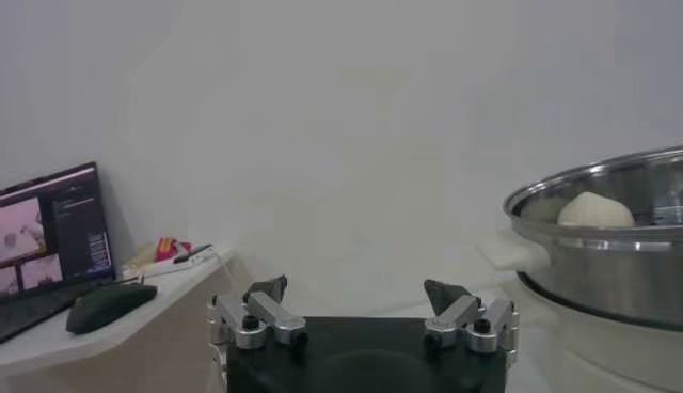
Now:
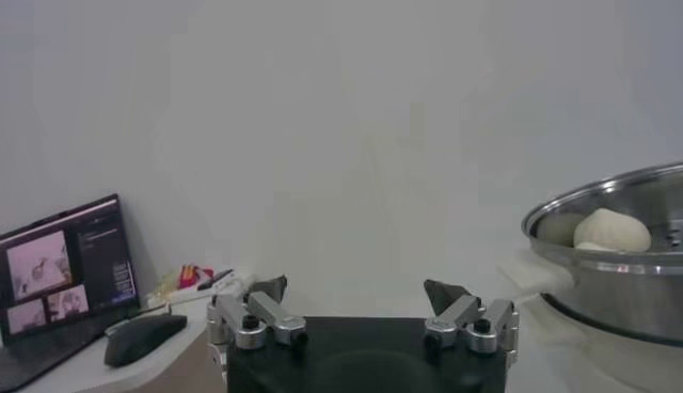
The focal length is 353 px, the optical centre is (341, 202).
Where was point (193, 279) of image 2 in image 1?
[170, 252]
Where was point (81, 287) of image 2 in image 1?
[55, 257]
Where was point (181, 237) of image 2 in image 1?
[161, 209]
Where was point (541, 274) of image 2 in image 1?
[518, 253]
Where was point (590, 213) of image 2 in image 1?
[575, 196]
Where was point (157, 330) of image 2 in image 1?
[124, 298]
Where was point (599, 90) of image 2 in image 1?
[594, 75]
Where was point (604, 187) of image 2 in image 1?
[590, 172]
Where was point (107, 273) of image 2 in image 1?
[82, 243]
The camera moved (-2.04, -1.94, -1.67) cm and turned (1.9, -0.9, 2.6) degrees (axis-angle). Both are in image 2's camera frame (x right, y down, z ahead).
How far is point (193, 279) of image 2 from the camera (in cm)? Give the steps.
Same point in image 1: (170, 252)
Lens distortion: small
Corrected for the turn = (170, 252) rotated by (-1.9, 0.9, -2.6) degrees = (179, 271)
Disparity in x = 179 − 193 = -14 px
Pixels from centre = 179 − 341 = -162 px
Depth = (focal length × move right − pixels from centre × move ahead) ÷ disparity = (353 × (-2.04) − (-162) × (-1.67)) ÷ (-14) = (-720.12 − 270.54) ÷ (-14) = -990.66 ÷ (-14) = 70.8 cm
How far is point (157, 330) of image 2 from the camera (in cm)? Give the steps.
Same point in image 1: (124, 298)
Lens distortion: small
Corrected for the turn = (124, 298) rotated by (-1.9, 0.9, -2.6) degrees = (134, 319)
Disparity in x = 134 − 157 = -23 px
Pixels from centre = 134 − 341 = -207 px
Depth = (focal length × move right − pixels from centre × move ahead) ÷ disparity = (353 × (-2.04) − (-207) × (-1.67)) ÷ (-23) = (-720.12 − 345.69) ÷ (-23) = -1065.81 ÷ (-23) = 46.3 cm
